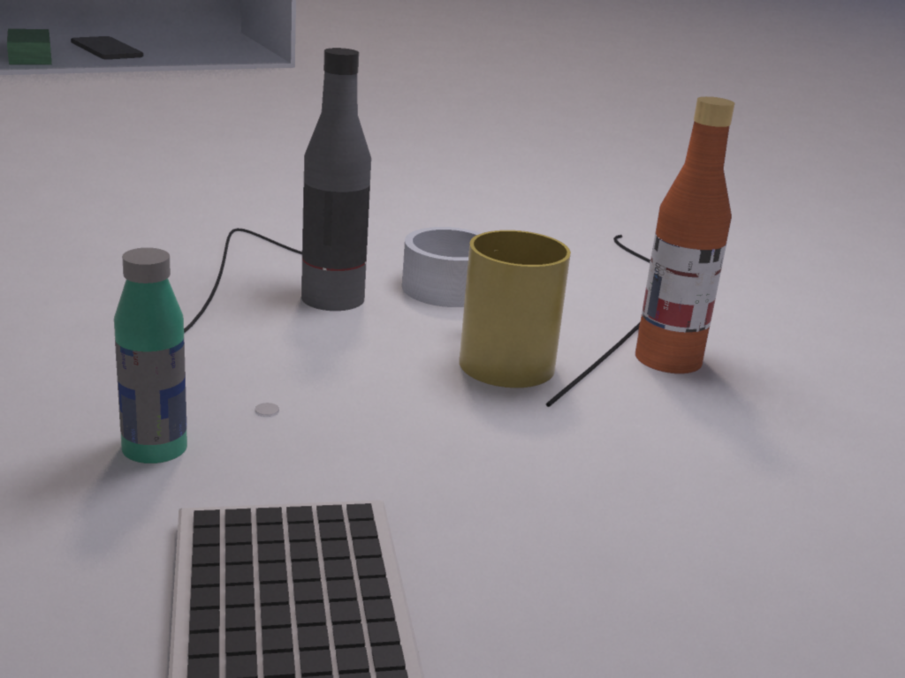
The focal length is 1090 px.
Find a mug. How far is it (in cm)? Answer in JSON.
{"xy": [513, 307], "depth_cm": 86.1}
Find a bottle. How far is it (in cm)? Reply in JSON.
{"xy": [336, 192], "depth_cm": 95.3}
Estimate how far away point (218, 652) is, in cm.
56.3
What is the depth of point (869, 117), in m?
1.934
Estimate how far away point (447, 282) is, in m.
1.020
